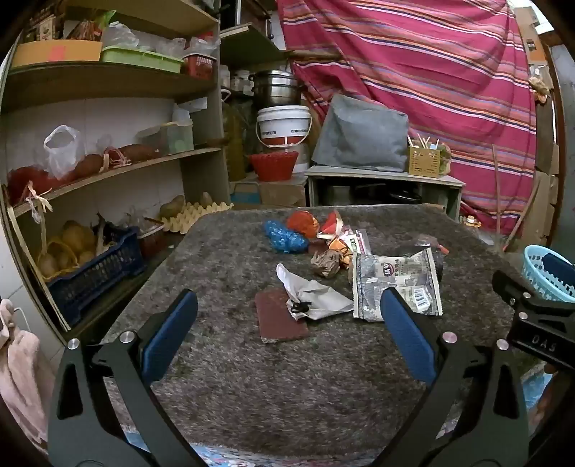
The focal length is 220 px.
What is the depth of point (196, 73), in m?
0.65
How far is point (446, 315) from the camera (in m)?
0.23
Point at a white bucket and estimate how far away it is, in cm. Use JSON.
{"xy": [282, 125], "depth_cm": 107.3}
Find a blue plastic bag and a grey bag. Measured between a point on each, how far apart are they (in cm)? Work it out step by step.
Blue plastic bag: at (286, 240), depth ~ 41.1 cm
Grey bag: at (362, 135), depth ~ 94.0 cm
Offset in the image plane ~ 58.3 cm
Depth offset = 94.0 - 41.1 = 52.9 cm
Total distance = sqrt(offset in the image plane**2 + depth offset**2) = sqrt(58.3**2 + 52.9**2) = 78.7 cm
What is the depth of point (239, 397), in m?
0.17
